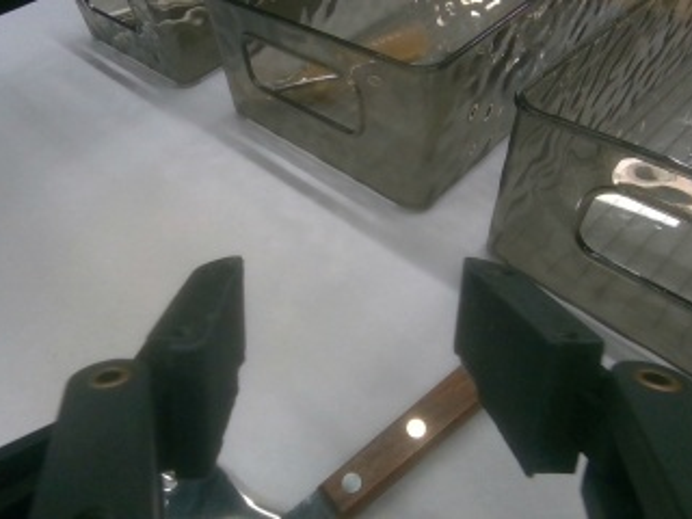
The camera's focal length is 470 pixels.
Would you say the surface at [370, 347] is behind the surface at [7, 187], depth-wise, from the camera's view? (Y/N)
Answer: N.
Who is nearer to the camera, the surface at [355, 124] or the surface at [671, 111]?
Answer: The surface at [355, 124].
does the camera sit more than 12 centimetres from the surface at [228, 117]
(Y/N)
Answer: Y.
How much further from the camera does the surface at [656, 161] appear to be than the surface at [187, 433]? (in cm) Roughly is fine. Spell it out.
Answer: Seven centimetres.
